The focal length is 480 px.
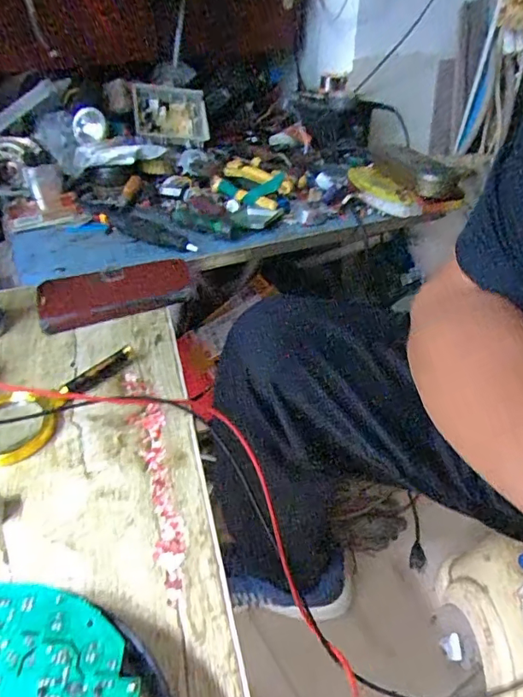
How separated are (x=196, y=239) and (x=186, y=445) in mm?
376

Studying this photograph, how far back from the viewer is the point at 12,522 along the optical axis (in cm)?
33.0

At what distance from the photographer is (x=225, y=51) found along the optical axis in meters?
1.061

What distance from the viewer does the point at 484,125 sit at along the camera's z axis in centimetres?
112.6

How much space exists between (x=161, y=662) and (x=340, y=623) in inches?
20.83

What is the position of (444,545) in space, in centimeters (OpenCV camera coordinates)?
(30.7, 33.0, 77.7)

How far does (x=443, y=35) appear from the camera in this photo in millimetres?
1042

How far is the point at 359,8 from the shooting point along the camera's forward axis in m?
0.975

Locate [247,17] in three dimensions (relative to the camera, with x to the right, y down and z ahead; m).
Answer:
(-0.027, -0.660, 0.985)

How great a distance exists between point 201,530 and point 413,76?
1.098 meters

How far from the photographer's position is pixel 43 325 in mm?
493

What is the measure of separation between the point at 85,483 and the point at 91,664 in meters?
0.140

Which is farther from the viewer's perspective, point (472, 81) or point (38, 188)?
point (472, 81)

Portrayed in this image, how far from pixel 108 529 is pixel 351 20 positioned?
3.492 feet

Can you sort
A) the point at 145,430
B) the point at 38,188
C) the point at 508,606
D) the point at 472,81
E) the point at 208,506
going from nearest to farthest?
the point at 208,506
the point at 145,430
the point at 508,606
the point at 38,188
the point at 472,81

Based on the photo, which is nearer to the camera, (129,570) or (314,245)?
(129,570)

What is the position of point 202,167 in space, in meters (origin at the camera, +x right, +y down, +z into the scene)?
(-0.099, -0.302, 0.819)

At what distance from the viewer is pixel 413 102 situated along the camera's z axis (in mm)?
1094

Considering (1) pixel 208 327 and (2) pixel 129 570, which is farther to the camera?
(1) pixel 208 327

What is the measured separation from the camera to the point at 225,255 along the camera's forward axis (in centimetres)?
66.0

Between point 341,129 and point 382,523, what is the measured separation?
2.548 ft

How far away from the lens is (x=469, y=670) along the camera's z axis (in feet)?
2.147

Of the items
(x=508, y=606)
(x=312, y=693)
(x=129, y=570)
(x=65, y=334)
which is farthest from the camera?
(x=312, y=693)
